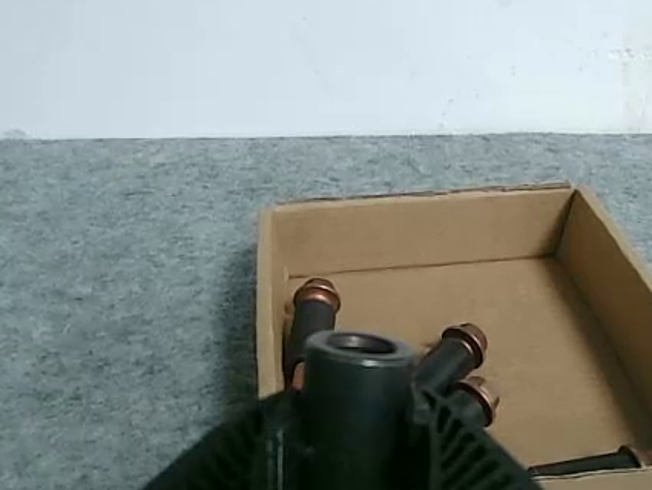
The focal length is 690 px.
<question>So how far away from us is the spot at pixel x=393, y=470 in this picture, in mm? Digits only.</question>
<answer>121</answer>
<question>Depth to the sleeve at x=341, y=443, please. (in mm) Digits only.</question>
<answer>117</answer>
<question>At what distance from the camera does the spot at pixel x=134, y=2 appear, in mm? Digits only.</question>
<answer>413</answer>
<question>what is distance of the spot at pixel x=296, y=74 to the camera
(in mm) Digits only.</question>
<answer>436</answer>
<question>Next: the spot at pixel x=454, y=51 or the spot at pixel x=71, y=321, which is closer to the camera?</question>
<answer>spot at pixel x=71, y=321</answer>
